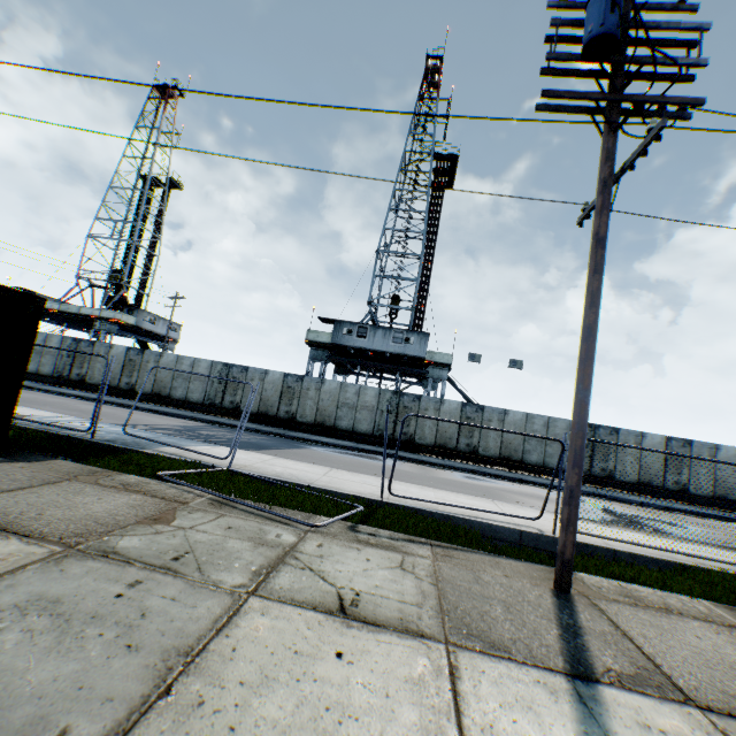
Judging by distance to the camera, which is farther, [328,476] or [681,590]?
[328,476]

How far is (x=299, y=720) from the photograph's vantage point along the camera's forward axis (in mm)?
2254

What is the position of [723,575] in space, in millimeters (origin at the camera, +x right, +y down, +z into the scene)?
(6495, 3788, 6715)

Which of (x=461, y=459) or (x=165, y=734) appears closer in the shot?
(x=165, y=734)

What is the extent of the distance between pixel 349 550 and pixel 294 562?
0.94 metres

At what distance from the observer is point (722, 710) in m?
3.06

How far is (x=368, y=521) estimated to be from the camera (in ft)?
22.4

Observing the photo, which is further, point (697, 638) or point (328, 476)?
point (328, 476)

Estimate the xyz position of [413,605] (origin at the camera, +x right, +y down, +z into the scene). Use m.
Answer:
(0.48, 2.51, 3.89)

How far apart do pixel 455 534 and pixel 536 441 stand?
16.0 meters

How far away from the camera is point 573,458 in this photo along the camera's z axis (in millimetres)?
5145

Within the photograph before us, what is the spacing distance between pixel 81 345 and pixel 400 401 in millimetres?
21920

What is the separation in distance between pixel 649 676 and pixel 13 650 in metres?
5.06

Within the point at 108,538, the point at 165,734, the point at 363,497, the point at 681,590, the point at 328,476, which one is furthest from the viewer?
the point at 328,476

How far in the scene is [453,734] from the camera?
235 cm

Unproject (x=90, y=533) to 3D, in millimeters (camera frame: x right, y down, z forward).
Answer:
(-3204, 1904, 4246)

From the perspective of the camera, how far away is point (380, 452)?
742 inches

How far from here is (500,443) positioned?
69.2 ft

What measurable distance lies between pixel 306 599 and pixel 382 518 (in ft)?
11.9

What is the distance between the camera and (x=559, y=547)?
5.05 m

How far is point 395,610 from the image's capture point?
3.73 m

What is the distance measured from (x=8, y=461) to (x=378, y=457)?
549 inches

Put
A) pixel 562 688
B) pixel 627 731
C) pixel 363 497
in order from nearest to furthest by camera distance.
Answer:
pixel 627 731, pixel 562 688, pixel 363 497
